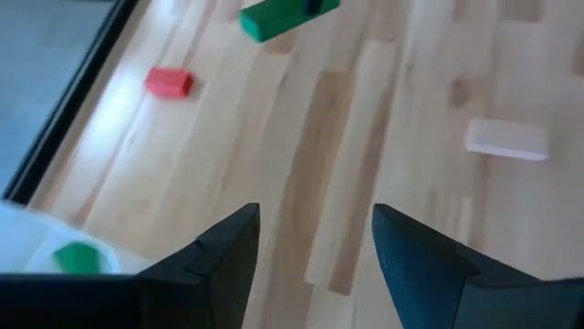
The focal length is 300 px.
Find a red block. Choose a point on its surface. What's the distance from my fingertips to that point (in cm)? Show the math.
Where the fingertips would meet: at (321, 218), depth ≈ 11.0 cm
Red block: at (169, 81), depth ≈ 37.4 cm
Forward = object depth - fingertip depth = 37.4 - 11.0 = 26.4 cm
Right of the fingertips ≈ -16.9 cm
Down from the fingertips ≈ -12.8 cm
Distance = sqrt(forward^2 + right^2 + down^2) = sqrt(26.4^2 + (-16.9)^2 + (-12.8)^2) = 33.9 cm
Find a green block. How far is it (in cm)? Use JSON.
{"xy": [268, 18], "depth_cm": 19.7}
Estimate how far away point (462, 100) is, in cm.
30.3
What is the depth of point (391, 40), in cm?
34.4
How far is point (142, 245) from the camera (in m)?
0.321
